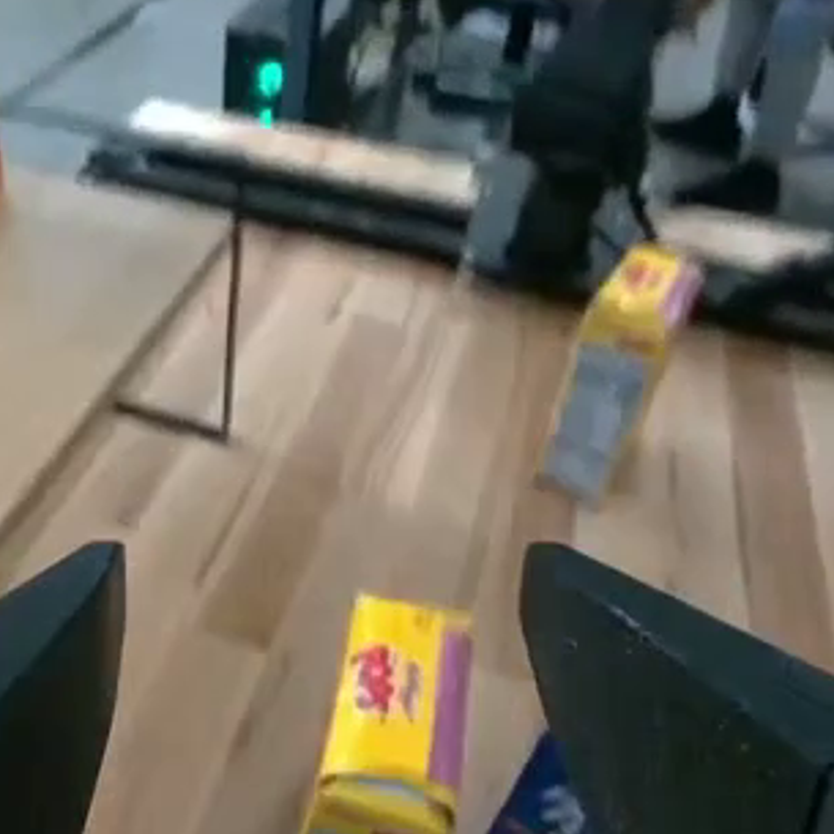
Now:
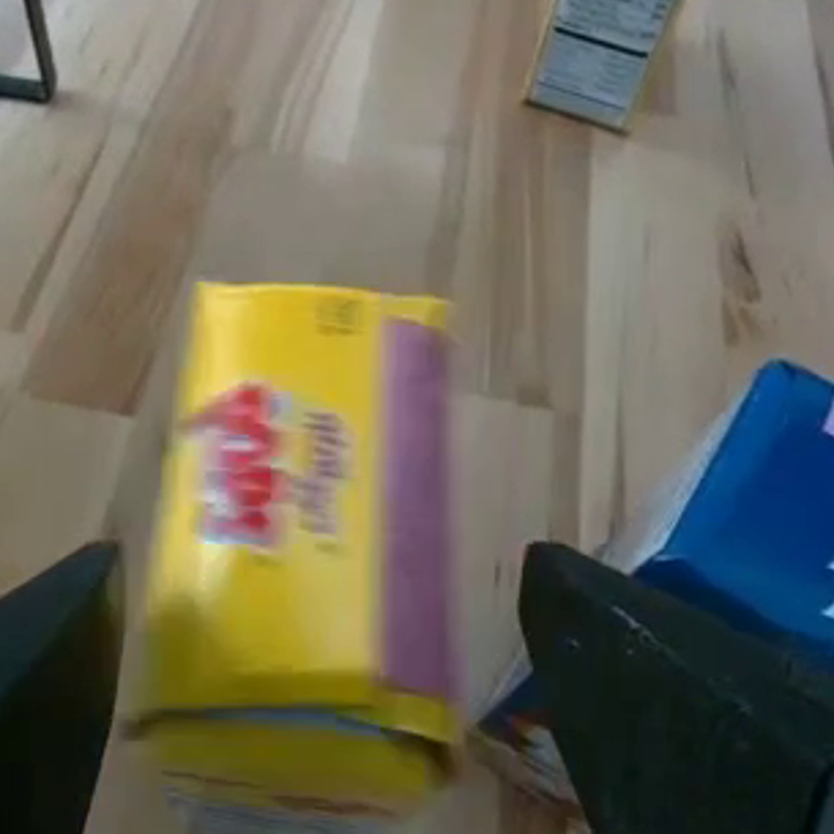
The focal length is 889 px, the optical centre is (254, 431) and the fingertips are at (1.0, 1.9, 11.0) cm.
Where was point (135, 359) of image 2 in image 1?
[267, 613]
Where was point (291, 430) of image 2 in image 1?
[398, 667]
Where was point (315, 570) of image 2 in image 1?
[405, 727]
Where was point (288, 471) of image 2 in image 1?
[396, 685]
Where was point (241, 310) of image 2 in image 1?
[376, 605]
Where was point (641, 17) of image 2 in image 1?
[605, 443]
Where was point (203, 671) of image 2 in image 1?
[348, 761]
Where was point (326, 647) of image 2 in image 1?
[406, 758]
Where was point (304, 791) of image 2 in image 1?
[385, 827]
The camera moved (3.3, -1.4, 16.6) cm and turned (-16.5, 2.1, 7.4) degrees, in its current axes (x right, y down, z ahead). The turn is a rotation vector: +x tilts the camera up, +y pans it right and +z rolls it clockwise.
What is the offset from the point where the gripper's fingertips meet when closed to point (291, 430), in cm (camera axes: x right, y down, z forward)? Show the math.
In image 1: (398, 667)
Lens distortion: small
Without the rotation = (398, 667) rotated by (16.5, -2.1, -7.4) degrees = (373, 388)
Disparity in x = 373 - 291 = 82 px
Pixels from centre = 373 - 254 = 119 px
Depth = (focal length × move right - pixels from centre × move ahead) / disparity = (889 × 3.3 - 119 × 16.6) / 82 = (2933.7 - 1975.4) / 82 = 958.3 / 82 = 11.7 cm
Right of the camera = (x - centre x) × depth / focal length = (291 - 254) × 11.7 / 889 = 0.5 cm
Down from the camera = (y - centre y) × depth / focal length = (430 - 431) × 11.7 / 889 = 0.0 cm
From the fingertips = (right, down, depth) - fingertips = (0.5, 0.0, 11.7) - (1.0, 1.9, 11.0) = (-0.5, -1.9, 0.7) cm
Between the fingers? maybe
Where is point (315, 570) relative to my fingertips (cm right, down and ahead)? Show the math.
In image 1: (405, 727)
Lens distortion: small
Without the rotation = (405, 727) rotated by (16.5, -2.1, -7.4) degrees = (384, 442)
Disparity in y = 442 - 570 = -128 px
Pixels from centre = 442 - 431 = 11 px
Depth = (focal length × move down - pixels from centre × move ahead) / disparity = (889 × (-1.4) - 11 × 16.6) / (-128) = (-1244.6 - 182.6) / (-128) = -1427.2 / (-128) = 11.2 cm
Right of the camera = (x - centre x) × depth / focal length = (315 - 254) × 11.2 / 889 = 0.8 cm
Down from the camera = (y - centre y) × depth / focal length = (570 - 431) × 11.2 / 889 = 1.8 cm
From the fingertips = (right, down, depth) - fingertips = (0.8, 1.8, 11.2) - (1.0, 1.9, 11.0) = (-0.2, -0.1, 0.2) cm
Between the fingers? yes
